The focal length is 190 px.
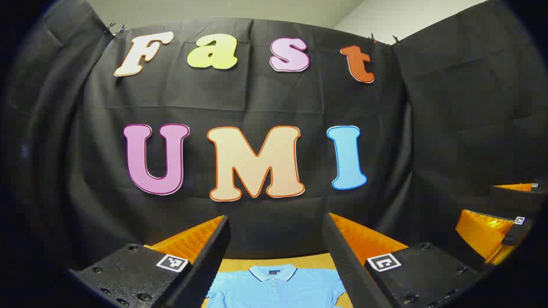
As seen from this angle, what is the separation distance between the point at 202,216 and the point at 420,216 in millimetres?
884

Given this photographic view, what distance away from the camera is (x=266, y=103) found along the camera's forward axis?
0.716 m

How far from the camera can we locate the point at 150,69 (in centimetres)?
67.1

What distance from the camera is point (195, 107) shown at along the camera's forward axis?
0.667 meters

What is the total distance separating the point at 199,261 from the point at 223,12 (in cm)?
308.2

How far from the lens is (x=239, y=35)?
771mm

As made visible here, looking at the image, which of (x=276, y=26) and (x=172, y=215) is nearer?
(x=172, y=215)

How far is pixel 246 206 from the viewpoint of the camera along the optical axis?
0.636m

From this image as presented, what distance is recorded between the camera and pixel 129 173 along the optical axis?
0.589 meters

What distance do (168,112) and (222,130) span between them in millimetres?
248

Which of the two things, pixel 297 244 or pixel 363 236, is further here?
pixel 297 244

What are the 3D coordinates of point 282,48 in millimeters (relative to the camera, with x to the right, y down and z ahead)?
(39, -576, 778)

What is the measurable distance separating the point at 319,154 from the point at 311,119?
161 mm

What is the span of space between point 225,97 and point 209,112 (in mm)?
98

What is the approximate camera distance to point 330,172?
686mm

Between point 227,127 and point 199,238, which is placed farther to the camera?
point 227,127

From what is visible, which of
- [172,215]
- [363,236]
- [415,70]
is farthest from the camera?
[415,70]

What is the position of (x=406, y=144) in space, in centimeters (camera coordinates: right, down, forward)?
(60.9, -3.2, 70.9)

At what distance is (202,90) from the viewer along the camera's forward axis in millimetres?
687

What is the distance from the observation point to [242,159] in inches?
25.70

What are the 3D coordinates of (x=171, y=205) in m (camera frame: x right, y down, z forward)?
(-0.382, 0.228, 0.603)

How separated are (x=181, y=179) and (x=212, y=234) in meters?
0.562

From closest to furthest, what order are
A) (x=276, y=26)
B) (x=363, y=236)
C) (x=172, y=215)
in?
(x=363, y=236) < (x=172, y=215) < (x=276, y=26)
